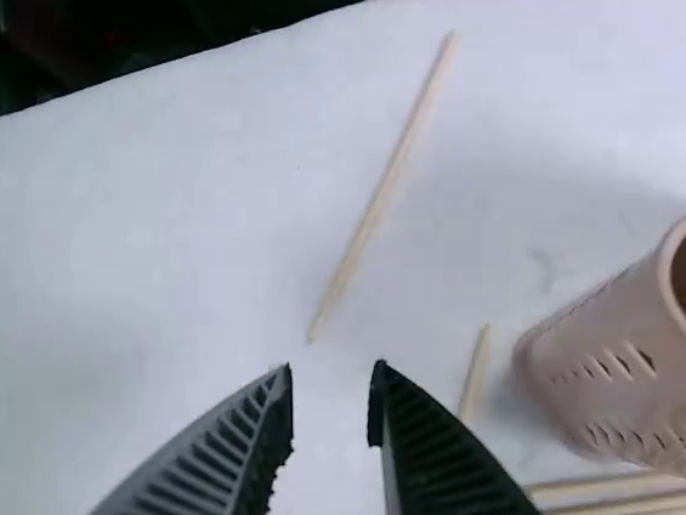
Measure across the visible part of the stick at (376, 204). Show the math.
Actual size ≈ 19.2 cm
Edge pixels: (312, 340), (456, 36)
Size in pixels = √((456 - 312)² + (340 - 36)²) = 336 px
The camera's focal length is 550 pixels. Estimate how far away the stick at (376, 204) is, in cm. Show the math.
Depth = focal length · actual size / size in pixels = 550 · 19.2 / 336 = 31.4 cm
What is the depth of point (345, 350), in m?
0.28
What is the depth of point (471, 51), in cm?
31.3
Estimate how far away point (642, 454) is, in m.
0.19
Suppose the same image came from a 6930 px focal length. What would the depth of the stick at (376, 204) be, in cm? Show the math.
Depth = focal length · actual size / size in pixels = 6930 · 19.2 / 336 = 396.0 cm
